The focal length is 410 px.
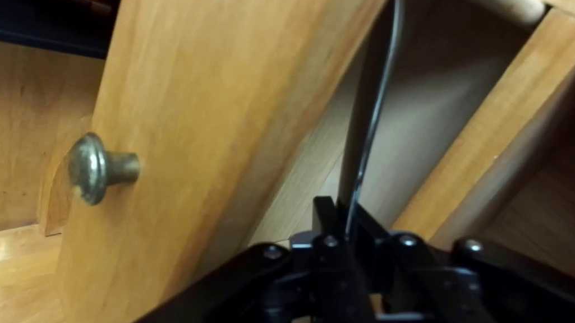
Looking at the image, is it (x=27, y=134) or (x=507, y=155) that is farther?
(x=27, y=134)

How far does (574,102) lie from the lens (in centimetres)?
18.9

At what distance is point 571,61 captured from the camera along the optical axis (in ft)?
0.48

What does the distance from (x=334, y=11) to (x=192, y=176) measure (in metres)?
0.06

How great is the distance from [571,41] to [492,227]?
193 mm

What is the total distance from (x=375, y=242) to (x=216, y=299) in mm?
57

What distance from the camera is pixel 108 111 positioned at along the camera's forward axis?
14.2 cm

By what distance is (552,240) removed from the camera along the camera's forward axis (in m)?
0.28

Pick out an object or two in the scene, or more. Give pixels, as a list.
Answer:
- slim silver metal spoon (371, 96)

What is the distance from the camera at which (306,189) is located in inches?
9.97

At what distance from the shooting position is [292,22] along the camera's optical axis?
0.275ft

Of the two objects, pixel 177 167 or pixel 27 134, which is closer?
pixel 177 167

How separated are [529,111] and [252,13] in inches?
4.66

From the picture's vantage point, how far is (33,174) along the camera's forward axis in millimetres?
316

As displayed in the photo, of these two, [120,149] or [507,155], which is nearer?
[120,149]

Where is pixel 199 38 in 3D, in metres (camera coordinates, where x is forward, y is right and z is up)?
(0.103, -0.022, 0.031)

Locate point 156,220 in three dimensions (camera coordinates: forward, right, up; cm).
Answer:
(12.2, -4.0, -1.8)

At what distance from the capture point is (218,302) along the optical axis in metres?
0.10
